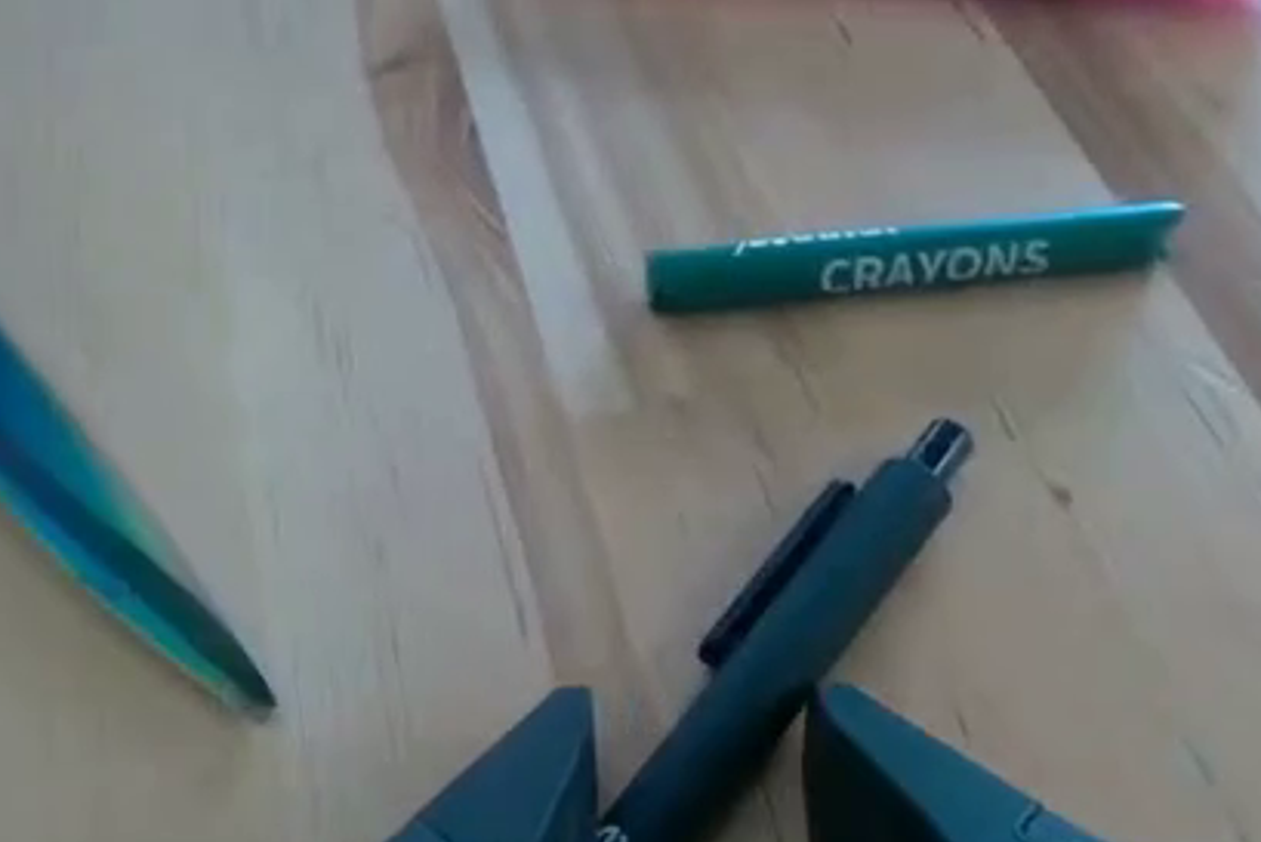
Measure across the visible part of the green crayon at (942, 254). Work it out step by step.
Actual span ≈ 7.3 cm
Opposite edges: (645, 284), (1172, 232)
Span in the image = √((1172 − 645)² + (284 − 232)²) = 530 px
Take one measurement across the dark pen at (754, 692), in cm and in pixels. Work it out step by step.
Actual span ≈ 1.3 cm
Opposite edges: (700, 654), (790, 718)
Span in the image = √((790 − 700)² + (718 − 654)²) = 110 px
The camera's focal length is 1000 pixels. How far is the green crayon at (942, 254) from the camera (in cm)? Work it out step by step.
Depth = focal length × actual span / span in the image = 1000 × 7.3 / 530 = 13.8 cm
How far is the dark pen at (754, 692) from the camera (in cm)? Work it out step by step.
Depth = focal length × actual span / span in the image = 1000 × 1.3 / 110 = 11.8 cm
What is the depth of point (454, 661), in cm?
12.4
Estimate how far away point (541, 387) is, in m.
0.140
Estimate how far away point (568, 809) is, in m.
0.080
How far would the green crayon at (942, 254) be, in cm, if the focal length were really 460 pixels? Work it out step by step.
Depth = focal length × actual span / span in the image = 460 × 7.3 / 530 = 6.3 cm
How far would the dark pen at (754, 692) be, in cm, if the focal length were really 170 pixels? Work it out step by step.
Depth = focal length × actual span / span in the image = 170 × 1.3 / 110 = 2.0 cm
